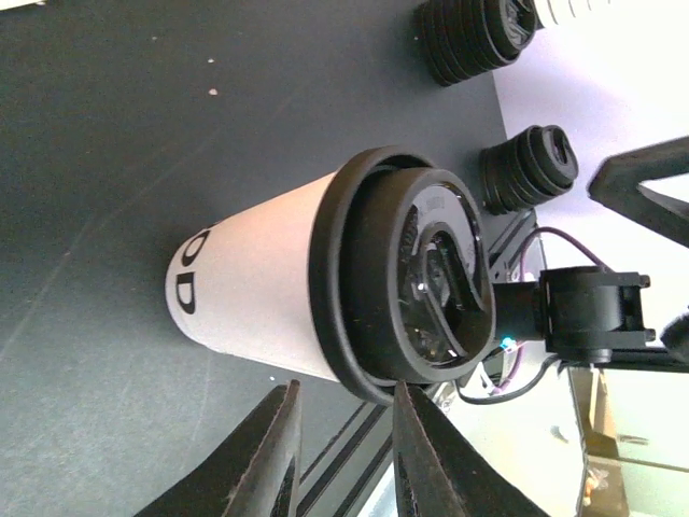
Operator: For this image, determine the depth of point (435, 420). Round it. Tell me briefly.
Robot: It's roughly 3 inches from the lens.
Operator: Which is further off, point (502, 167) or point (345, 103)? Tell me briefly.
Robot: Point (502, 167), it's more distant.
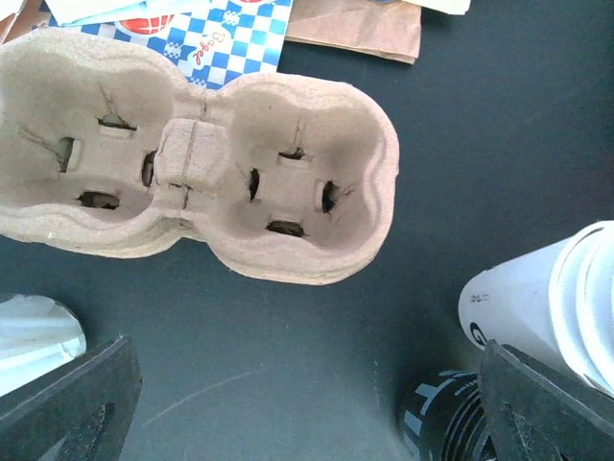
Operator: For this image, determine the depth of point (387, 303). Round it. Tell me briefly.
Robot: It's roughly 11 inches from the lens.
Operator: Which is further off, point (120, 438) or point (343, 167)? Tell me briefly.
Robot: Point (343, 167), it's more distant.
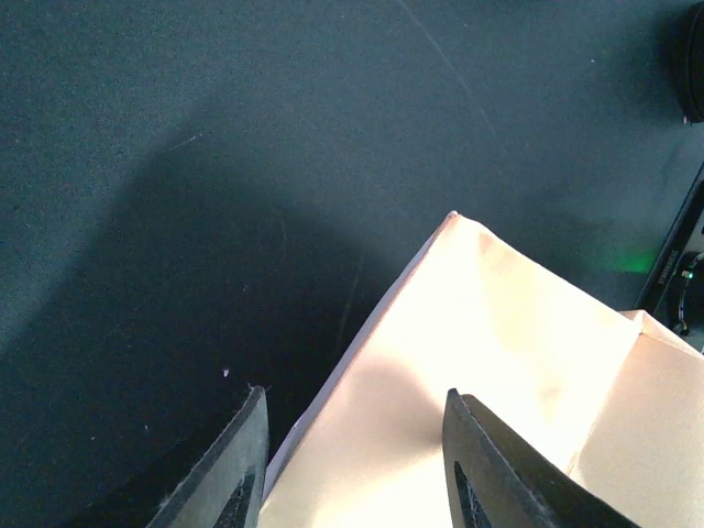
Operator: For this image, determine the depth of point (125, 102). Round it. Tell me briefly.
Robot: It's roughly 5 inches from the lens.
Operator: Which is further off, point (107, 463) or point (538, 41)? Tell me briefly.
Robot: Point (538, 41), it's more distant.
